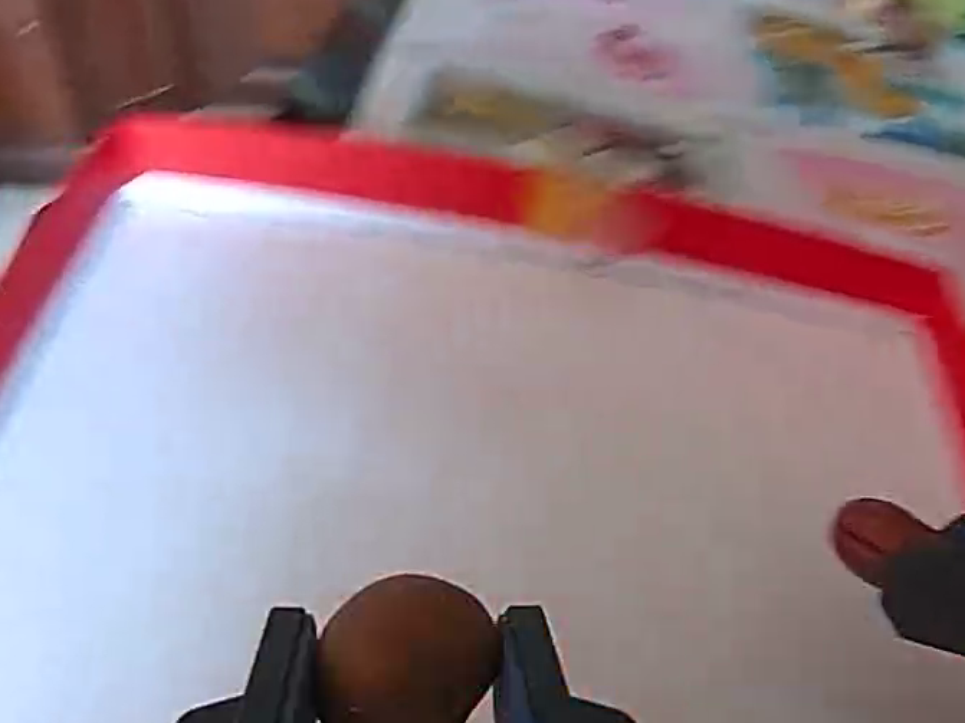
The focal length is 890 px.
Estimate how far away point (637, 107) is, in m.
0.333
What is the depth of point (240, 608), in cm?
17.8
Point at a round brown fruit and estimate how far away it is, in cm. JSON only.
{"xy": [412, 650], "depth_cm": 10.6}
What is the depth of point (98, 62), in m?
1.370
